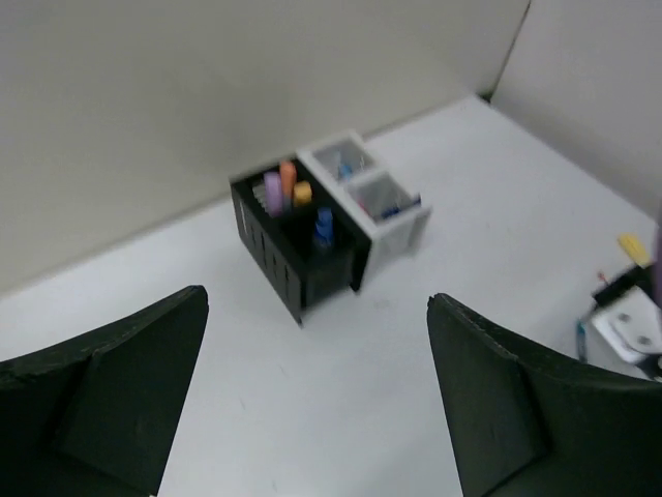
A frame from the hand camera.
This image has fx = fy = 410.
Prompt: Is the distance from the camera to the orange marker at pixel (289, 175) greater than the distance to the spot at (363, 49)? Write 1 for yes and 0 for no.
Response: 0

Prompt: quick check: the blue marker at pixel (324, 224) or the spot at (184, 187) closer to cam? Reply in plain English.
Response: The blue marker at pixel (324, 224), by the look of it.

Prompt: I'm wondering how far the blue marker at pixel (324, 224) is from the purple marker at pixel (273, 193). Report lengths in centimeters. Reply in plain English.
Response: I'd say 10.6 cm.

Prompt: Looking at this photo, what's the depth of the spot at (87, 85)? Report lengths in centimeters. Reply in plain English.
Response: Estimated at 45.0 cm.

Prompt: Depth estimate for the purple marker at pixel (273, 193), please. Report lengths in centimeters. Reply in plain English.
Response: It's about 57.3 cm away.

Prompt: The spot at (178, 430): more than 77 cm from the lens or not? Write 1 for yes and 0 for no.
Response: 0

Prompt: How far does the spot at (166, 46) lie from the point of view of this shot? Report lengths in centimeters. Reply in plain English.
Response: I'd estimate 47.1 cm.

